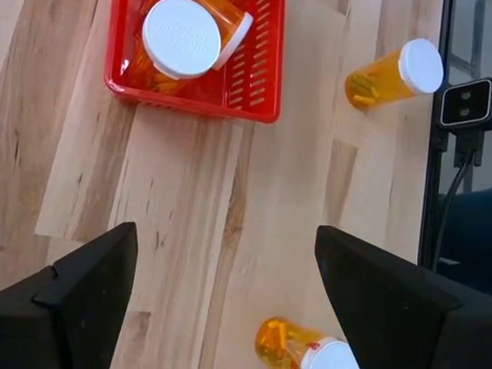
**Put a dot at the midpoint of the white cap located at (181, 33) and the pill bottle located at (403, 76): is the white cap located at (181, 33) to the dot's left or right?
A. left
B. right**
A

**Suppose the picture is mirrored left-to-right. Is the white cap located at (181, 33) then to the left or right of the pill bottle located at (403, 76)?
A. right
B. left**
A

